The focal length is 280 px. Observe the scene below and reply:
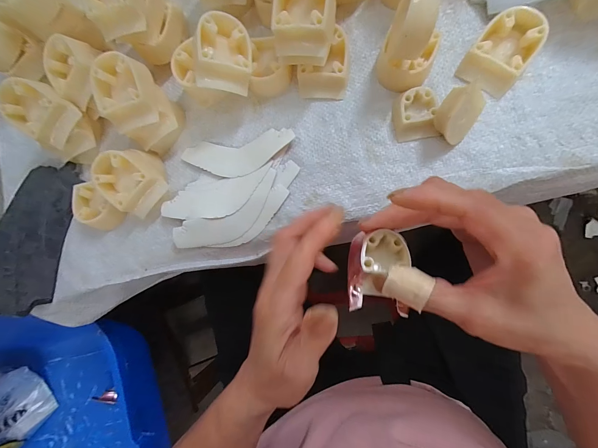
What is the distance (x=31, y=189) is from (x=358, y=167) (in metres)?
0.358

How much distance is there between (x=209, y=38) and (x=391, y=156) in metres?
0.189

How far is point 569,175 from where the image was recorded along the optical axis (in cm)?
23.8

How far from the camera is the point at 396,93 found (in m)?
0.260

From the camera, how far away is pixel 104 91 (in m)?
0.255

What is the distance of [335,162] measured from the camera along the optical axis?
0.866ft

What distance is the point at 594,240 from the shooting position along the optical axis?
819 mm

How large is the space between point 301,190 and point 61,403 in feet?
2.329

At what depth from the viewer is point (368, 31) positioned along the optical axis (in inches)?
10.57

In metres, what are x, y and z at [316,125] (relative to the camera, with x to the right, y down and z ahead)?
(0.017, -0.096, 0.271)

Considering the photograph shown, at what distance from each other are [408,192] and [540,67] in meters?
0.210

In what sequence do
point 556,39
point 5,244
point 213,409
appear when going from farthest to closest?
1. point 5,244
2. point 556,39
3. point 213,409

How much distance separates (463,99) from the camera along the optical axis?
214mm

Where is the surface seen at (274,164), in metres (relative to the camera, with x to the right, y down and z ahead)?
(-0.023, -0.058, 0.268)

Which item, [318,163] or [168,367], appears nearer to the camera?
[318,163]

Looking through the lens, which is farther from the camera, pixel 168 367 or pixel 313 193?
pixel 168 367

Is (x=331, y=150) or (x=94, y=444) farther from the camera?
(x=94, y=444)

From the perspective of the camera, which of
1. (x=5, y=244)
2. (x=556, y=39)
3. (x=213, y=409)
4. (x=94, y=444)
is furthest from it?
(x=94, y=444)

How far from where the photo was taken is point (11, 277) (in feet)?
0.974

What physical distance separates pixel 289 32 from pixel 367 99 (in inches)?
3.53

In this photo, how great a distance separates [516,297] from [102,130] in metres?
0.390

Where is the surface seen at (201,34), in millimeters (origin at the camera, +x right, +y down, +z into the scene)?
(-82, -160, 236)

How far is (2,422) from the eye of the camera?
514 mm
